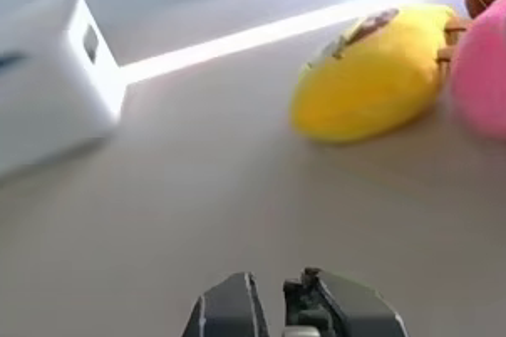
- What's the overall length of the yellow toy? Reply in plain English.
- A ruler laid along the yellow toy would read about 0.094m.
- The yellow toy: how wide? Reply in plain English.
- The span of the yellow toy from edge to edge is 0.060m.
